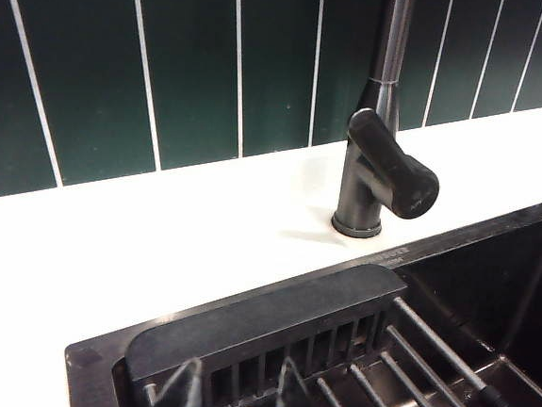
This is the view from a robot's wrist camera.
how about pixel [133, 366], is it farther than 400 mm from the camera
no

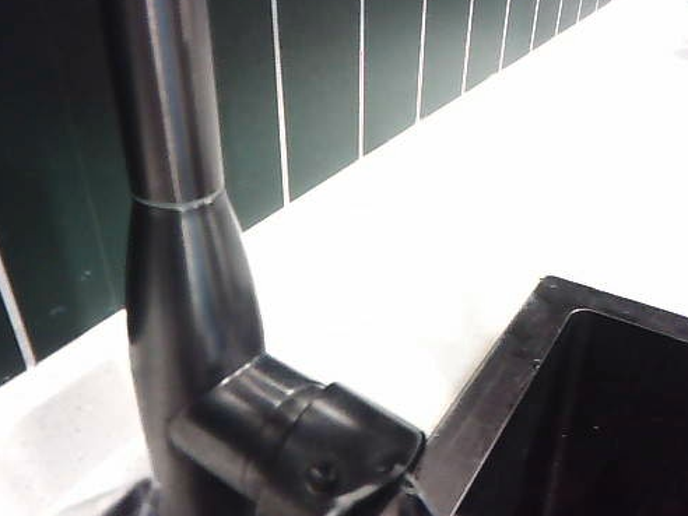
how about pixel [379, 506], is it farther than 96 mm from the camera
yes

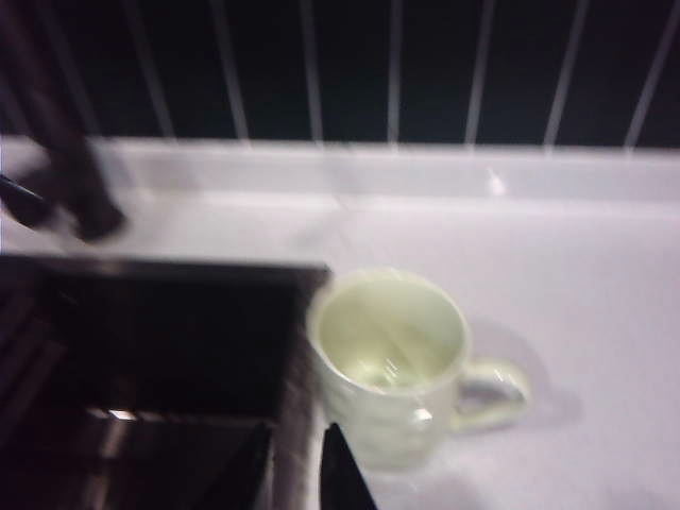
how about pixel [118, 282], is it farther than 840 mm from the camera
no

